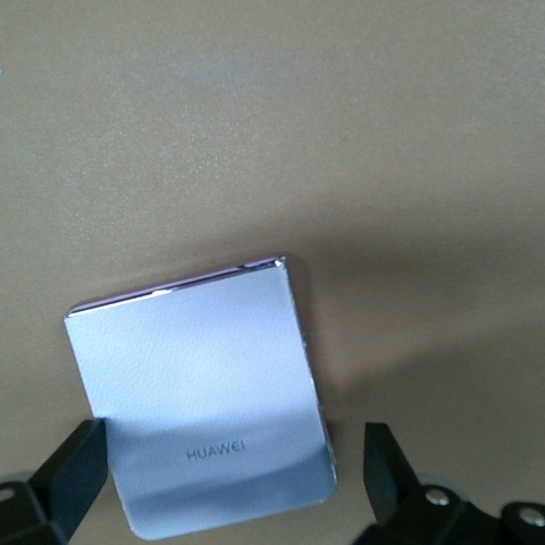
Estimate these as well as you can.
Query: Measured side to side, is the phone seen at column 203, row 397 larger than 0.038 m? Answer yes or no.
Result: yes
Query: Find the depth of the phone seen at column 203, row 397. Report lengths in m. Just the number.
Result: 0.147
